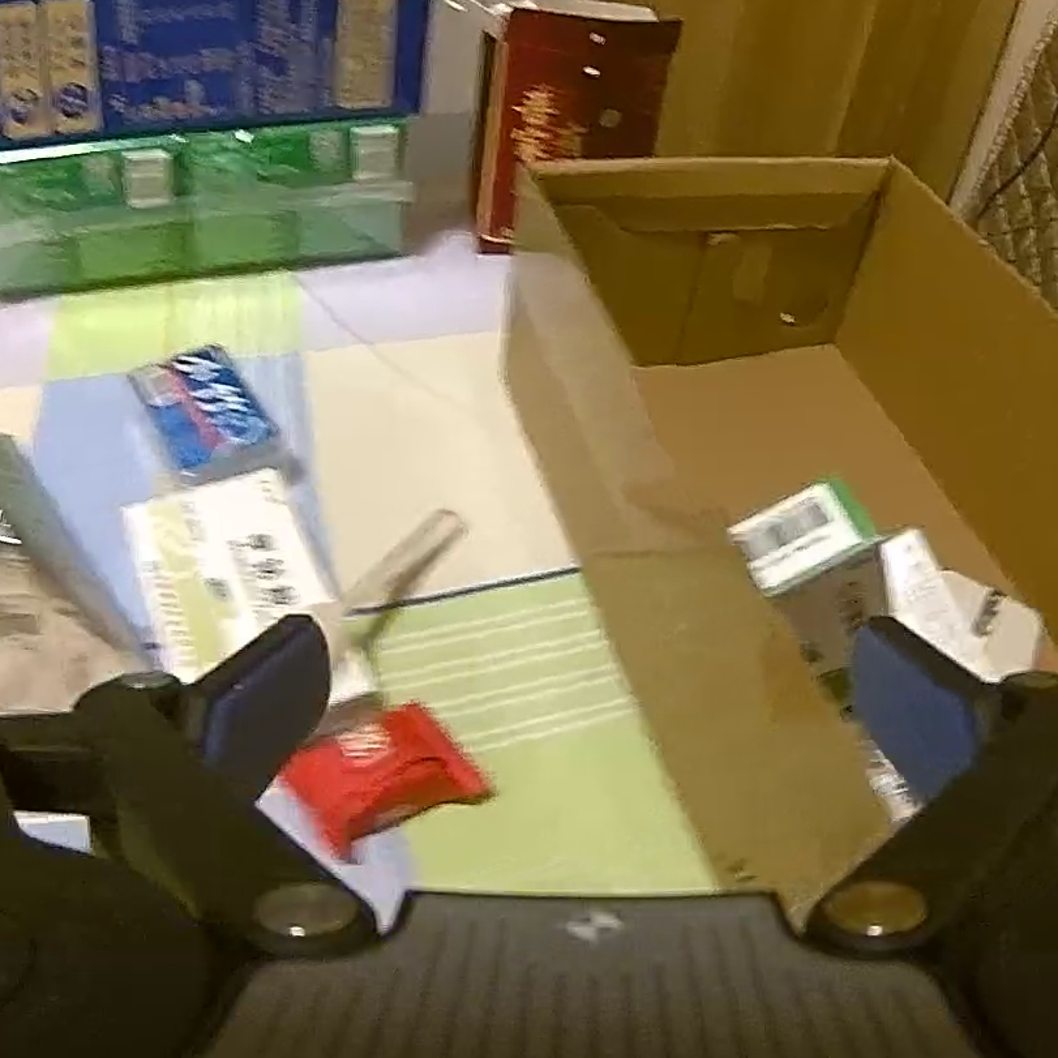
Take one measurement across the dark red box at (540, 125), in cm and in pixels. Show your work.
True size ≈ 10.5 cm
Endpoints: (478, 113), (654, 147)
Size in pixels = √((654 - 478)² + (147 - 113)²) = 179 px
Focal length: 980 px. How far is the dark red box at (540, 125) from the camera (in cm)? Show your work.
Depth = focal length · true size / size in pixels = 980 · 10.5 / 179 = 57.5 cm
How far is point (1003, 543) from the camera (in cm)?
45.9
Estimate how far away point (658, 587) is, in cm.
33.6
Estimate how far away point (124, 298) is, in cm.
52.3
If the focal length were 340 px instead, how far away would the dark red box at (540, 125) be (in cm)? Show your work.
Depth = focal length · true size / size in pixels = 340 · 10.5 / 179 = 19.9 cm
